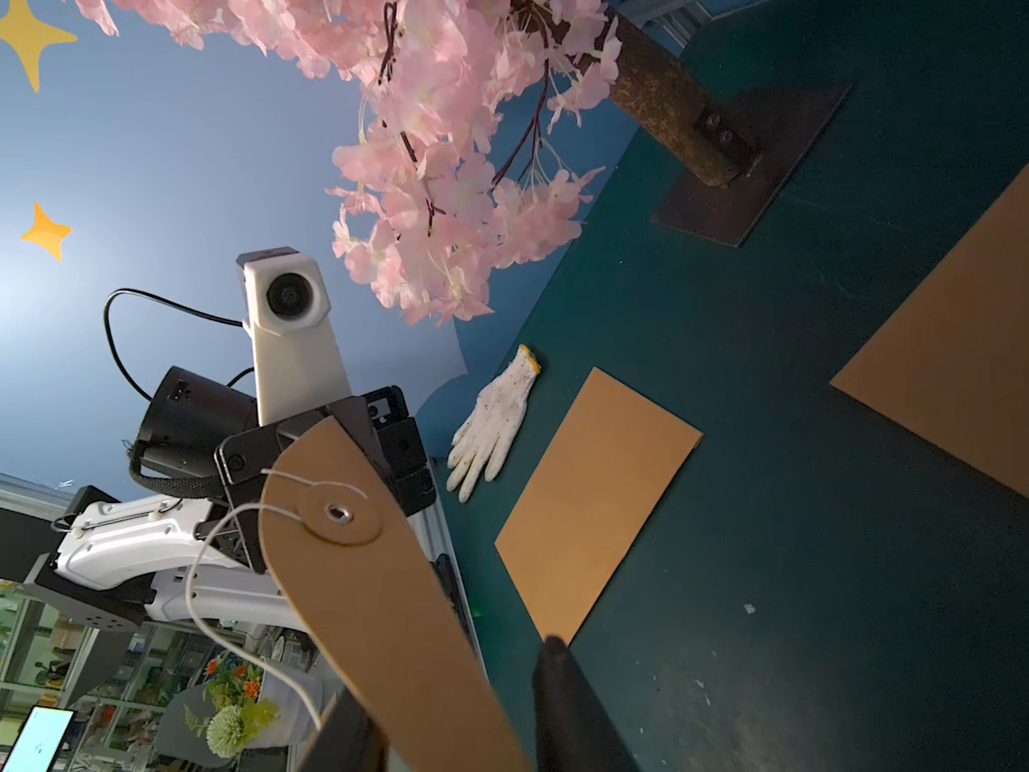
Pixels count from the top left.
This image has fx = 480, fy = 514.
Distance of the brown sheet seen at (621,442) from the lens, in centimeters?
47.7 centimeters
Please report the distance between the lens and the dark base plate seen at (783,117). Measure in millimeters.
452 millimeters
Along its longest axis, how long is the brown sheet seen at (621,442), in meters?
0.234 meters
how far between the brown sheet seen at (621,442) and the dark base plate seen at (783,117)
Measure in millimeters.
323 millimeters
